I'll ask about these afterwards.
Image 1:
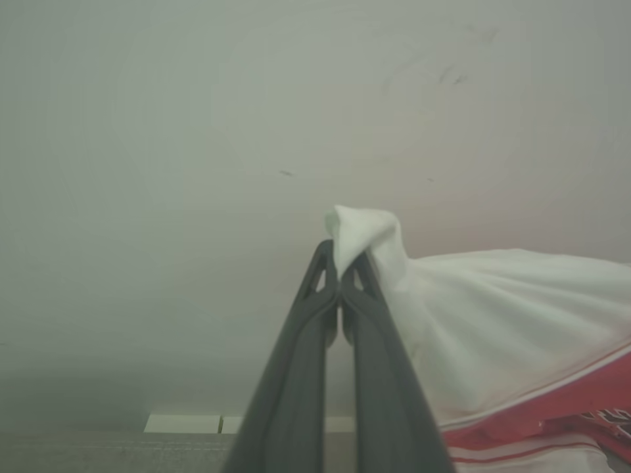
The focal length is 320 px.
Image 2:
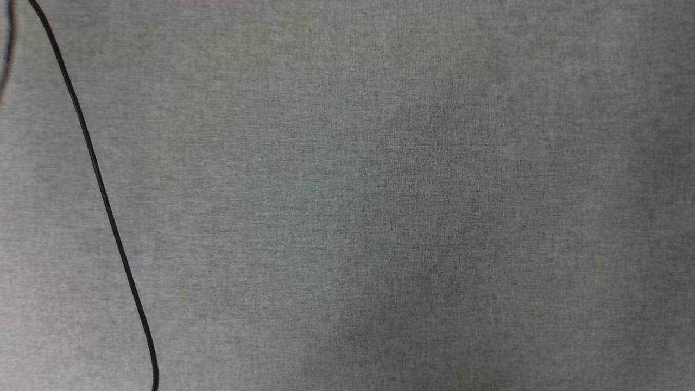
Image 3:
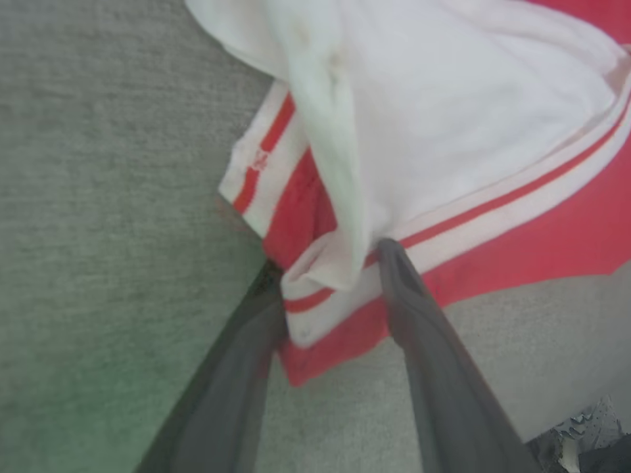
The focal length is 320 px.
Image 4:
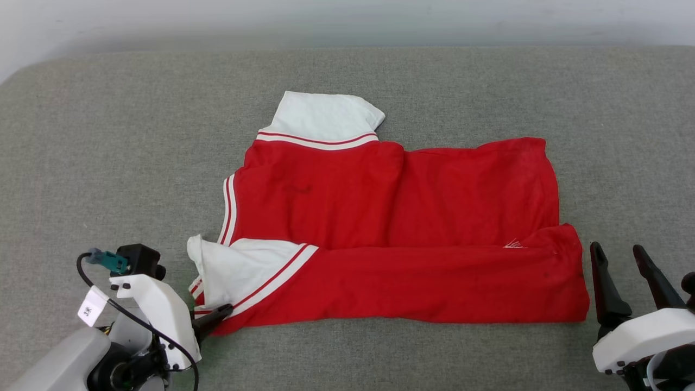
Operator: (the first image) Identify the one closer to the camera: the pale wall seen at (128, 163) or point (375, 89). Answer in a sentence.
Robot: Checking the pale wall seen at (128, 163) against point (375, 89), the one with less depth is point (375, 89).
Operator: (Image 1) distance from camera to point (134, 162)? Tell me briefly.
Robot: Point (134, 162) appears at a camera distance of 28.3 centimetres.
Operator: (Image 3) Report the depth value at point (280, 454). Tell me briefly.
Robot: The depth of point (280, 454) is 11.4 centimetres.
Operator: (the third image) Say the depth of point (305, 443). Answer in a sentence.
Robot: By my estimate, point (305, 443) is 11.7 centimetres from the camera.
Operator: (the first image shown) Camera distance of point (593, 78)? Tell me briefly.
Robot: Point (593, 78) is at a depth of 21.1 centimetres.
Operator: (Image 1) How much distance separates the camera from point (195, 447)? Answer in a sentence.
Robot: By my estimate, point (195, 447) is 24.7 centimetres from the camera.
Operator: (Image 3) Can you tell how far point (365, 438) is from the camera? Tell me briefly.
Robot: In camera coordinates, point (365, 438) has a depth of 12.6 centimetres.
